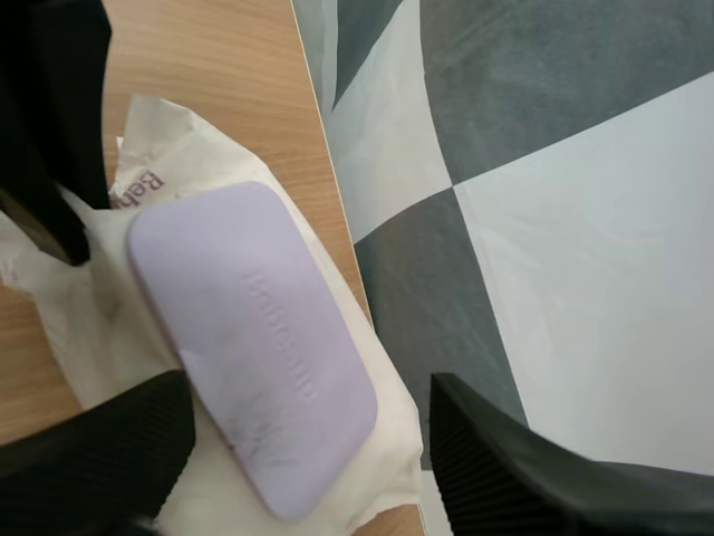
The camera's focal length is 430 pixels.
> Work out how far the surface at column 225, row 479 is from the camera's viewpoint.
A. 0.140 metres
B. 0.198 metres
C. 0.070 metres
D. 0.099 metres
A. 0.140 metres
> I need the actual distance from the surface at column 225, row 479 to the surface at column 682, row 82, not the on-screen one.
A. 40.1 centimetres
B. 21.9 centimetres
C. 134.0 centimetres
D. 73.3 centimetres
B. 21.9 centimetres
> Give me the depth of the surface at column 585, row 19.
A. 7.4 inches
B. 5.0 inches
A. 7.4 inches
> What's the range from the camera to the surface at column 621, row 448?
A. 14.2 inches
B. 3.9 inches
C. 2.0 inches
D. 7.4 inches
D. 7.4 inches
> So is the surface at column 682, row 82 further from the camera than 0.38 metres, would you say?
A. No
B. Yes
A. No
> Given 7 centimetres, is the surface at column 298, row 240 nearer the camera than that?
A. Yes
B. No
B. No
